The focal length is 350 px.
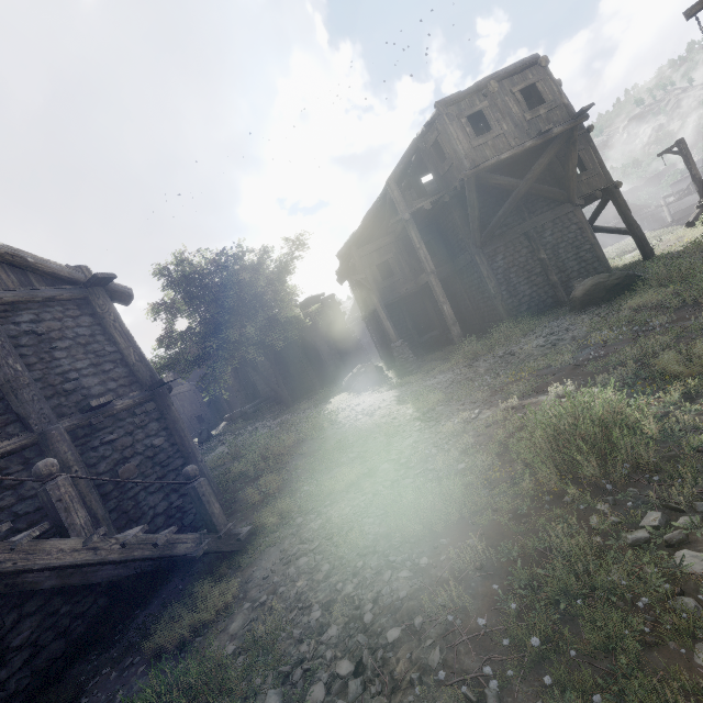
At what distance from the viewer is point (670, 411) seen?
15.3ft

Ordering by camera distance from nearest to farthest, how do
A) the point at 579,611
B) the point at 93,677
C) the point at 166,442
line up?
the point at 579,611 → the point at 93,677 → the point at 166,442

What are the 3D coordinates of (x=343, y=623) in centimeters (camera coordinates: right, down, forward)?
(-9, 293, 378)

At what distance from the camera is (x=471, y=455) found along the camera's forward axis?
6.08 m

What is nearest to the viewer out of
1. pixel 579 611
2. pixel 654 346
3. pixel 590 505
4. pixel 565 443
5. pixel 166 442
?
pixel 579 611

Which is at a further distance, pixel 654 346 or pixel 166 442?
pixel 166 442

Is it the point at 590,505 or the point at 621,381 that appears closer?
the point at 590,505

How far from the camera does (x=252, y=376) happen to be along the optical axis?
95.6ft

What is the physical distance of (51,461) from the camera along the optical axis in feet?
15.9

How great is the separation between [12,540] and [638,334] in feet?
37.7

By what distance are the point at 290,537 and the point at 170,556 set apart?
1914 mm

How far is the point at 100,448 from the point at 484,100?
17.1 metres

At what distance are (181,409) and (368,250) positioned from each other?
96.0 ft

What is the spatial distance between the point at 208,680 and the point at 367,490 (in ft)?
11.9

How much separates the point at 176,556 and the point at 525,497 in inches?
216

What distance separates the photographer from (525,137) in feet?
45.0

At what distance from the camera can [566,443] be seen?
15.0 feet

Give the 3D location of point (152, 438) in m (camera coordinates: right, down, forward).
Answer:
(-4.72, 2.07, 8.33)

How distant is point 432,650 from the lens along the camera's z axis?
3.01 meters

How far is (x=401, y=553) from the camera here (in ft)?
14.6

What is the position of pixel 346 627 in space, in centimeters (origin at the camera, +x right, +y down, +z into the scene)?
(-5, 291, 370)

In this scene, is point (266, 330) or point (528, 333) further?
point (266, 330)

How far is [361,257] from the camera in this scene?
18.3 m
